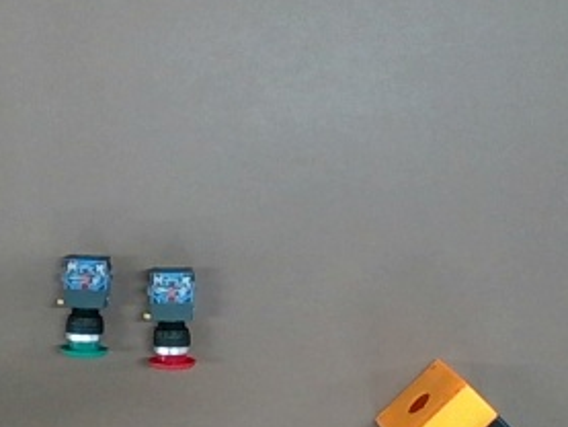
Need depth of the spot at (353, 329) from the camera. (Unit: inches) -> 25.6 inches.
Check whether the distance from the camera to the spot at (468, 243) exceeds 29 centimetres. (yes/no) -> Yes.
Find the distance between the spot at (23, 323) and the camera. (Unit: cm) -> 62.1 centimetres.
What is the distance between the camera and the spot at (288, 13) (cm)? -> 62.2 centimetres.
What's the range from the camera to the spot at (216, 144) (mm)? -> 626 millimetres.
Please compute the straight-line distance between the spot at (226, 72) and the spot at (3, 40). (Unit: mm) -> 175 millimetres.
